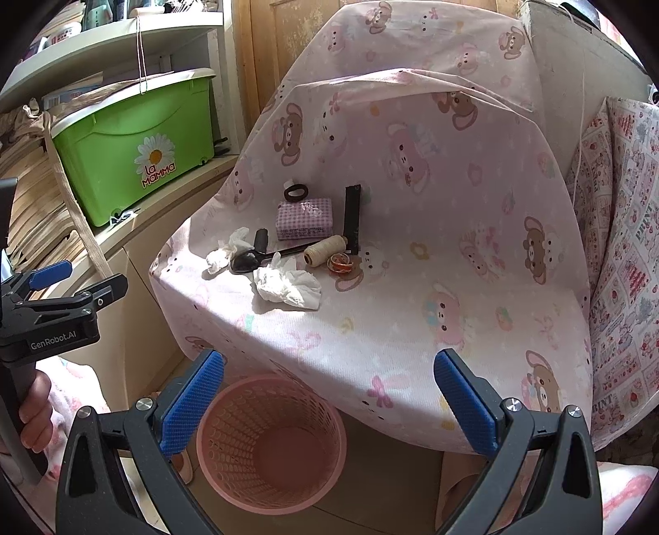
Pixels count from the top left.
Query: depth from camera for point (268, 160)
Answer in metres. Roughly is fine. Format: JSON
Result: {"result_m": 0.35}
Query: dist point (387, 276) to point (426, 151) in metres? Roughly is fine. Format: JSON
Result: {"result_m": 0.15}
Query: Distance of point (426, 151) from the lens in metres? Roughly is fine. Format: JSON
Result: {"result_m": 0.25}
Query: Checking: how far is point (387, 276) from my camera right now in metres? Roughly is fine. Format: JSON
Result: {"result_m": 0.27}
